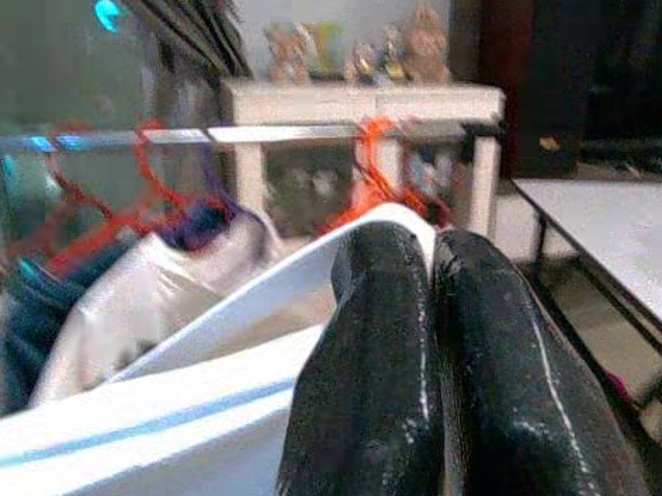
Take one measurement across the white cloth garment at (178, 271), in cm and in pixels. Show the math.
Physical size ~ 25.5 cm
Opposite edges: (47, 362), (256, 219)
Apparent size = sqrt((256 - 47)**2 + (362 - 219)**2) = 253 px
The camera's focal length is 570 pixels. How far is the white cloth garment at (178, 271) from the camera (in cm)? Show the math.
Distance = focal length * physical size / apparent size = 570 * 25.5 / 253 = 57.5 cm
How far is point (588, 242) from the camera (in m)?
0.868
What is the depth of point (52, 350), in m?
0.469
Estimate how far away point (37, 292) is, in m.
0.473
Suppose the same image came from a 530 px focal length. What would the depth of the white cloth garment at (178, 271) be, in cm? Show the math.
Distance = focal length * physical size / apparent size = 530 * 25.5 / 253 = 53.4 cm
